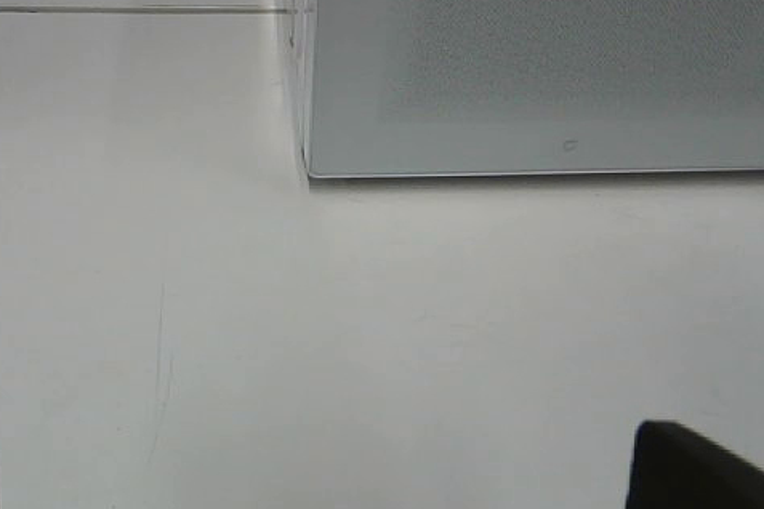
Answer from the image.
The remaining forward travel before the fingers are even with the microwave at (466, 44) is 15 inches.
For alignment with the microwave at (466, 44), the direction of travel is right.
